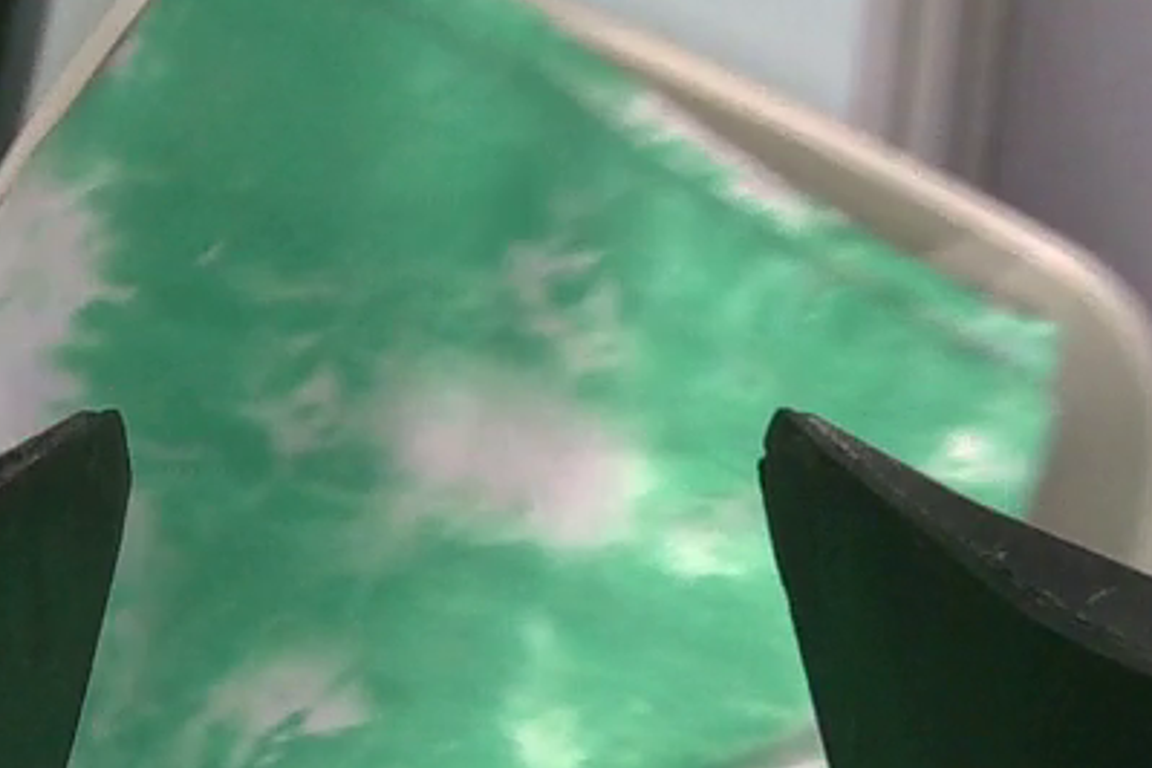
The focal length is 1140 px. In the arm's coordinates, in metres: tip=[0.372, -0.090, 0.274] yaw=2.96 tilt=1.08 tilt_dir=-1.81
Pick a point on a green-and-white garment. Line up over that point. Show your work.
Green-and-white garment: at (469, 558)
Going straight down, the gripper lands at: (397, 463)
Error right in the image ~ 0.017 m
Error up in the image ~ -0.023 m
Image right, in the arm's axes = (cos(yaw), sin(yaw)) = (cos(2.96), sin(2.96)) = (-0.984, 0.181)
Image up, in the arm's axes = (-sin(yaw), cos(yaw)) = (-0.181, -0.984)
Move = error right * image right + error up * image up = 0.017 * (-0.984, 0.181) + (-0.023) * (-0.181, -0.984) = (-0.013, 0.026) m
New position = tip + move = (0.372, -0.090) + (-0.013, 0.026) = (0.359, -0.064) m
Distance to move = sqrt((-0.013)**2 + 0.026**2) = 0.029 m
Lined up before the move (within 0.02 m)? 0.029 >= 0.02, so no
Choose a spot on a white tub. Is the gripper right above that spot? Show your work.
White tub: at (1089, 327)
Going straight down, the gripper lands at: (397, 463)
Error right in the image ~ 0.216 m
Error up in the image ~ 0.042 m
Image right, in the arm's axes = (cos(yaw), sin(yaw)) = (cos(2.96), sin(2.96)) = (-0.984, 0.181)
Image up, in the arm's axes = (-sin(yaw), cos(yaw)) = (-0.181, -0.984)
Move = error right * image right + error up * image up = 0.216 * (-0.984, 0.181) + 0.042 * (-0.181, -0.984) = (-0.220, -0.002) m
New position = tip + move = (0.372, -0.090) + (-0.220, -0.002) = (0.152, -0.092) m
Distance to move = sqrt((-0.220)**2 + (-0.002)**2) = 0.220 m
Lined up (within 0.02 m)? 0.220 >= 0.02, so no
